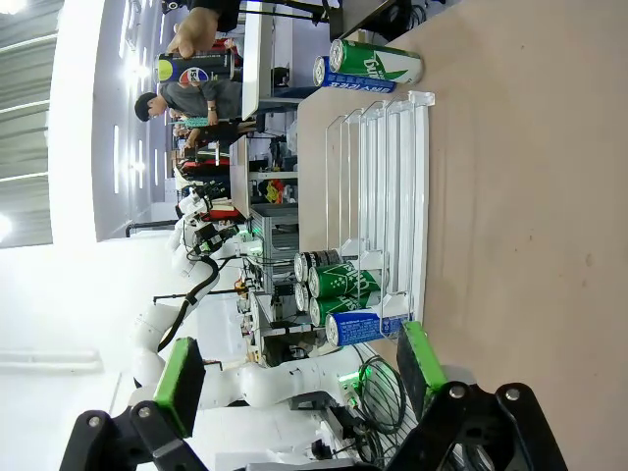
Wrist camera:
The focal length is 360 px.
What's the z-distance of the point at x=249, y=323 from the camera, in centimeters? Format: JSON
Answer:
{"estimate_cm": 296.8}
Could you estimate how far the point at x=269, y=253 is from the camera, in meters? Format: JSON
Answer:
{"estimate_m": 2.686}
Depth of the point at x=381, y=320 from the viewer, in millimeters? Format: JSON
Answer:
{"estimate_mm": 516}
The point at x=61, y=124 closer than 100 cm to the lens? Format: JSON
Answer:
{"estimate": false}
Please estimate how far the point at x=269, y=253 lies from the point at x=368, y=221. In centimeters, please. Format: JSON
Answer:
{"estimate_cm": 205.2}
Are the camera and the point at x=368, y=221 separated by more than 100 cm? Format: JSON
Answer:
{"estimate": false}
